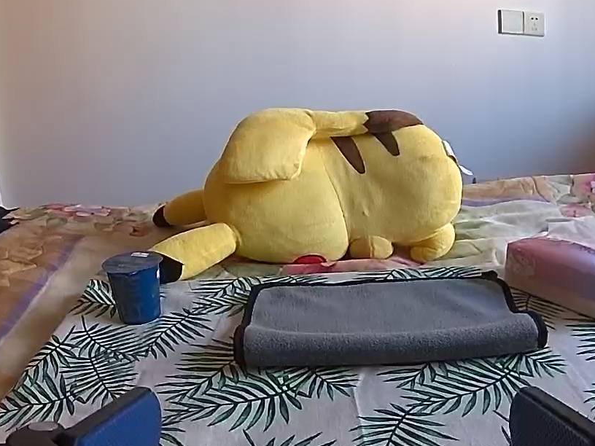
### Sorting detections by x ascending, would the tissue pack come after or before an object sitting exactly at the image centre?
After

### Suppose the blue cup is pushed on its left side, camera view. Does it slide toward the yellow plush toy?
Yes

### To approach the tissue pack from the side facing the blue cup, do I come in from the right or left, in the camera view?
Left

### If the yellow plush toy were set centered on the tissue pack, would some of the tissue pack still show around it when seen from above?
No

